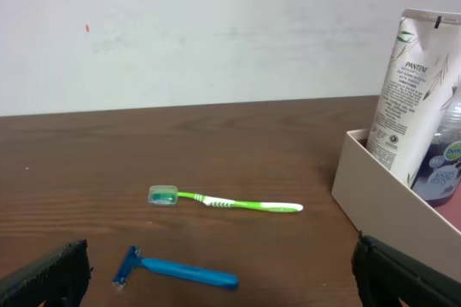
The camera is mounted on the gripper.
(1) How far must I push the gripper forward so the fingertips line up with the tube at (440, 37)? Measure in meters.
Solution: 0.159 meters
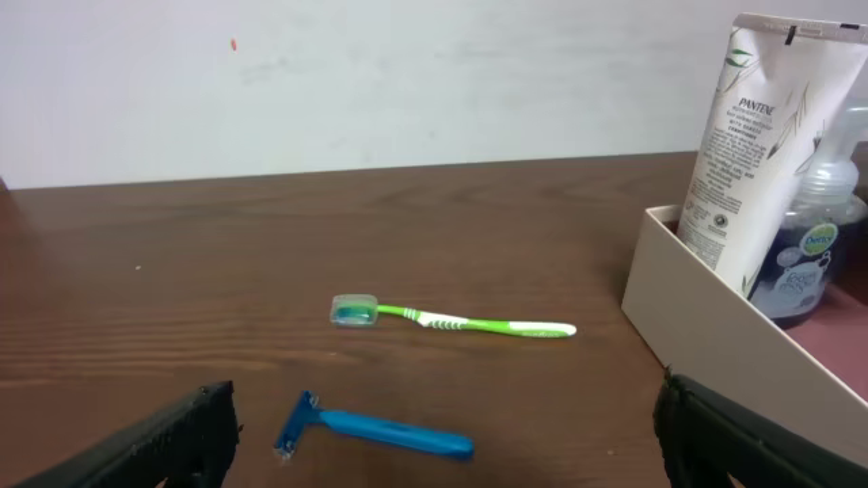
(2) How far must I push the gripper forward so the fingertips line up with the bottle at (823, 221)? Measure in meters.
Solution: 0.179 meters
